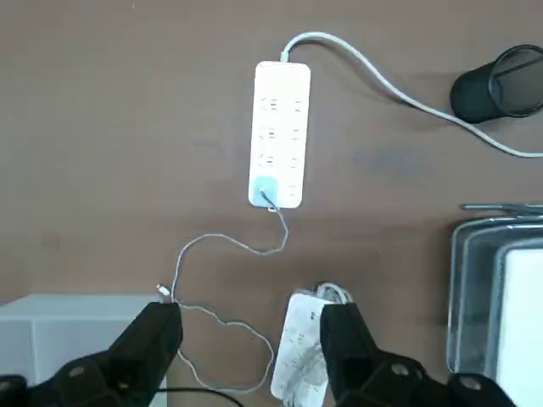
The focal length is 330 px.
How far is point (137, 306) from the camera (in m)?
0.493
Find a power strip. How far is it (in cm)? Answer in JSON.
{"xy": [282, 82], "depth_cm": 47.9}
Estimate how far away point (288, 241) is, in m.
0.529
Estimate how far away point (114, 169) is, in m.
0.508
